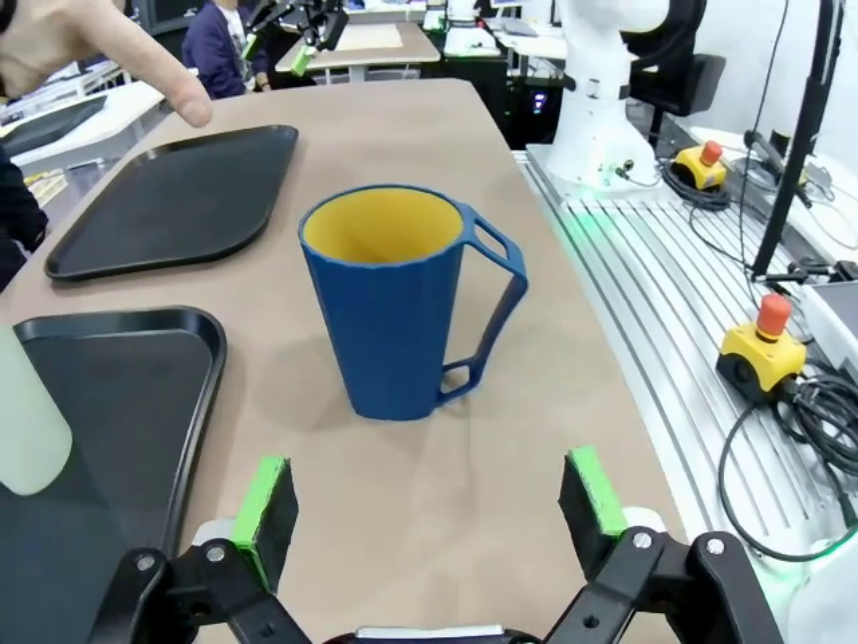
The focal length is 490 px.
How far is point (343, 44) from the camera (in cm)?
180.4
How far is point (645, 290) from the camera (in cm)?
60.1
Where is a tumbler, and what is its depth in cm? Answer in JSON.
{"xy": [27, 430], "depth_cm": 21.1}
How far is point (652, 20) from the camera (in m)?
0.543
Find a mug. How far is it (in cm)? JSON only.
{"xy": [396, 324], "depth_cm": 22.2}
